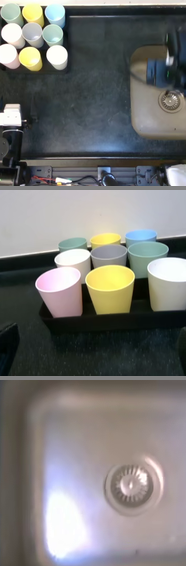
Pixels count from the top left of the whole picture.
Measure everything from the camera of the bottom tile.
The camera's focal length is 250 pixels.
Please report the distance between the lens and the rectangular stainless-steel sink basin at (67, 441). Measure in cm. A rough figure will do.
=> approximately 31 cm
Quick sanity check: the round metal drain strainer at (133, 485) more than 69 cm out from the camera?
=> no
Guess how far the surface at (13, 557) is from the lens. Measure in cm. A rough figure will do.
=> approximately 29 cm
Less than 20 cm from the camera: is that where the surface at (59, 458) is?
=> no
